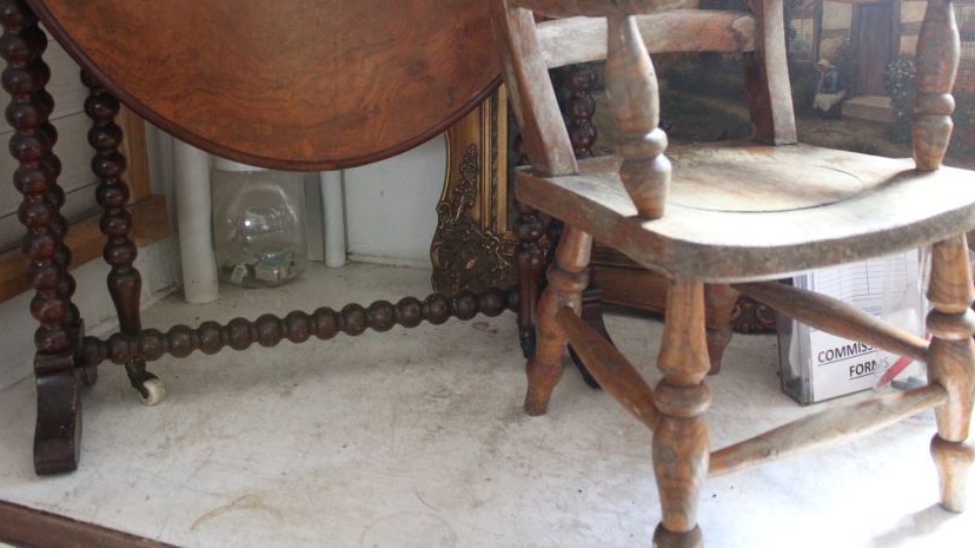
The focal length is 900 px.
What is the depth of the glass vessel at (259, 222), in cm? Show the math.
Opposite edges: (258, 167), (258, 287)
Physical size ≈ 28.3 cm
Apparent size = 287 - 167 = 120 px
Distance from the camera = focal length * physical size / apparent size = 900 * 28.3 / 120 = 212.2 cm
